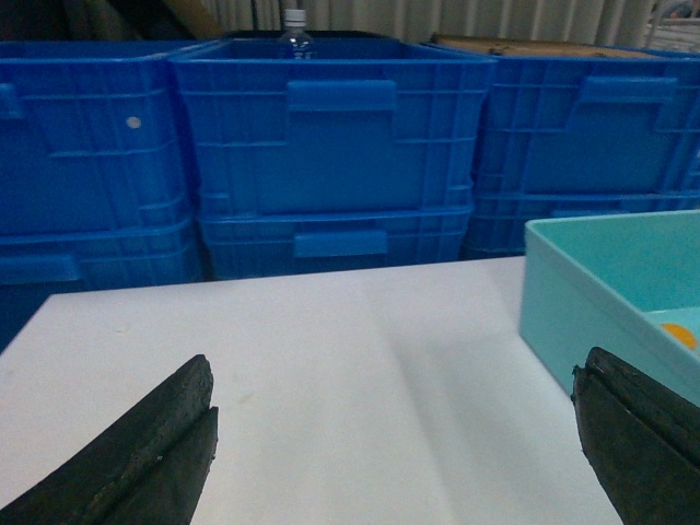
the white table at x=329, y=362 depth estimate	0.365 meters
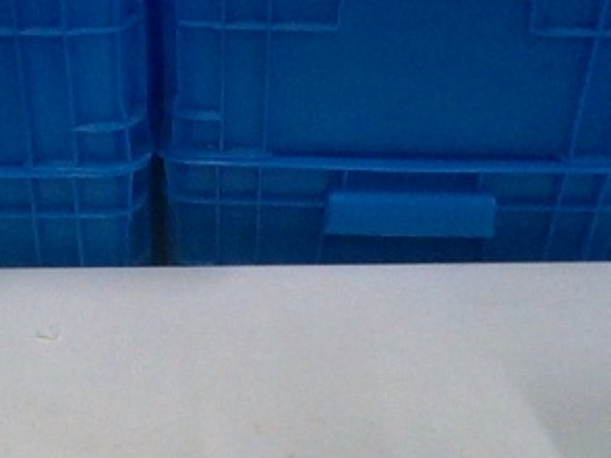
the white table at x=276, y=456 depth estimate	0.360 meters
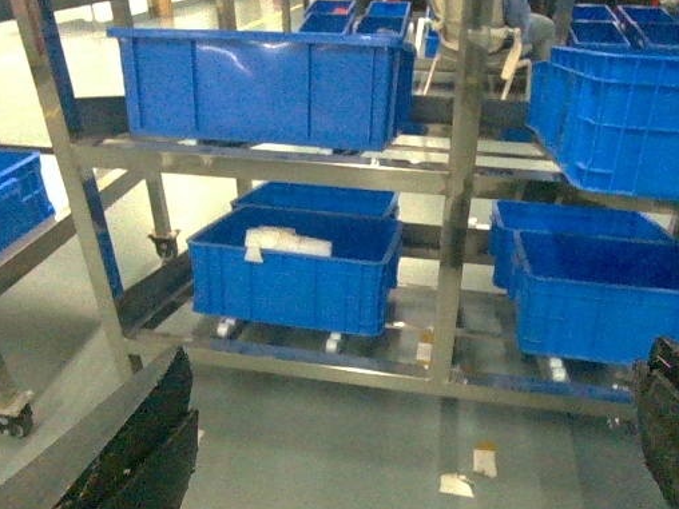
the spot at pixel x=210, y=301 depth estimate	1.164 meters
